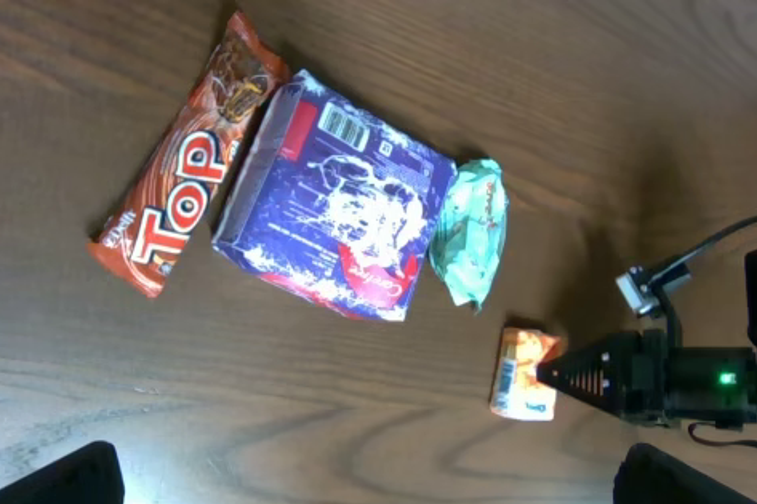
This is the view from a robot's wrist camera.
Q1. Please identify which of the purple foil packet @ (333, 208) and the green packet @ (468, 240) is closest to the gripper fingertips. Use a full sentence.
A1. Comparing the purple foil packet @ (333, 208) with the green packet @ (468, 240), the fingertips are nearer to the purple foil packet.

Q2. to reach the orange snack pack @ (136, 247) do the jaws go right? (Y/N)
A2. N

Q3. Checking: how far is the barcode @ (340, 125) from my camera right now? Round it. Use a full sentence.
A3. The barcode @ (340, 125) is at a depth of 0.32 metres.

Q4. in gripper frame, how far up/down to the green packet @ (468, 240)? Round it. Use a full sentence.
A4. For the arm to point straight at the green packet @ (468, 240), its up/down shift in gripper coordinates is 0.06 metres down.

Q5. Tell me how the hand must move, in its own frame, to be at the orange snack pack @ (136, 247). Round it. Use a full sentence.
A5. The hand-frame displacement from the fingertips to the orange snack pack @ (136, 247) is 0.13 metres left, 0.04 metres down and 0.21 metres forward.

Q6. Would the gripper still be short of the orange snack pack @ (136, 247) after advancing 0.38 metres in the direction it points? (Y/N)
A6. N

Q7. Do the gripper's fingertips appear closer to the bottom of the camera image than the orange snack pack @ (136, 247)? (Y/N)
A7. Y.

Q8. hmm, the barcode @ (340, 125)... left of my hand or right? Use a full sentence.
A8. With respect to the fingers, the barcode @ (340, 125) is located on the left.

